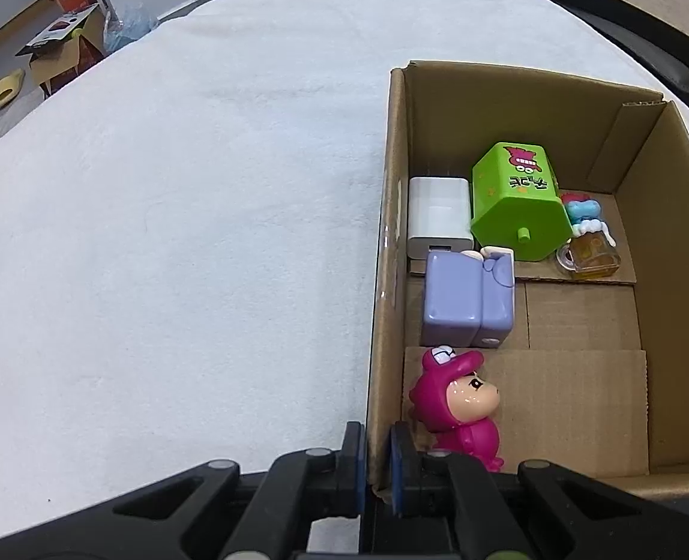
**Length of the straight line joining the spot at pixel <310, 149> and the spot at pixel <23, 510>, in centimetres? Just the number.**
32.6

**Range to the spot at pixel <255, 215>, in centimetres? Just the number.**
28.7

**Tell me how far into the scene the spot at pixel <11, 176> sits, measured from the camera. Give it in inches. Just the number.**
14.1

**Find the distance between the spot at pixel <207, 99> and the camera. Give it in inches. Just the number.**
13.8

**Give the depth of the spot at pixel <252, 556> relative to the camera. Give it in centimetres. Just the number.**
5.7

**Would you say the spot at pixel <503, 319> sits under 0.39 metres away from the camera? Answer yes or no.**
yes

